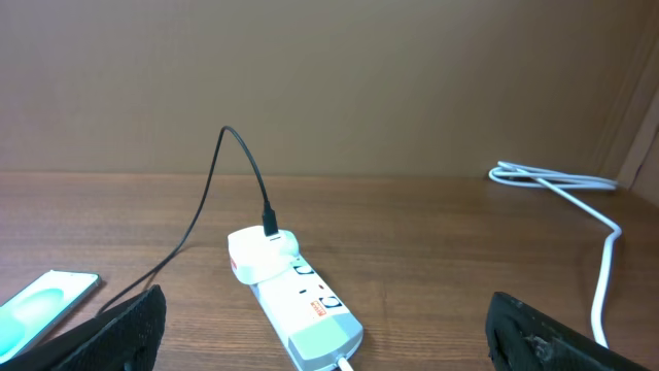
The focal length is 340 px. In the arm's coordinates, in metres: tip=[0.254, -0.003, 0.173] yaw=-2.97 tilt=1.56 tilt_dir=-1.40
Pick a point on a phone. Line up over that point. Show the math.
Phone: pixel (42, 304)
Spot straight below the gripper: below the image
Error right in the image ≈ -0.280 m
Error up in the image ≈ 0.174 m
Image right, in the arm's axes = (cos(yaw), sin(yaw)) = (cos(-2.97), sin(-2.97)) = (-0.985, -0.171)
Image up, in the arm's axes = (-sin(yaw), cos(yaw)) = (0.171, -0.985)
Move = error right * image right + error up * image up = -0.280 * (-0.985, -0.171) + 0.174 * (0.171, -0.985) = (0.306, -0.124) m
New position = tip + move = (0.254, -0.003) + (0.306, -0.124) = (0.560, -0.127) m
Distance to move = sqrt(0.306^2 + (-0.124)^2) = 0.330 m
Lined up to begin with (within 0.02 m)? 0.330 >= 0.02, so no
